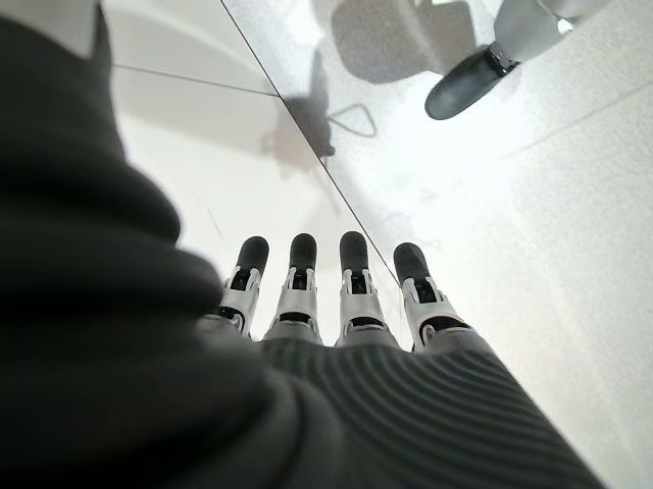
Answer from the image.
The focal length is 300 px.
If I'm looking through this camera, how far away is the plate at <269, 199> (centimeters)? Plate not visible
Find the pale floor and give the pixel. <551, 204>
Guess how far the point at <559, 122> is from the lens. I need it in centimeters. 47.3 centimetres
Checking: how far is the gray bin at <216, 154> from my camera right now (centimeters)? Not found
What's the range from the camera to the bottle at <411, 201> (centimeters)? Not in this picture
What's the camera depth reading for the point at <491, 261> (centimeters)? 57.0 centimetres
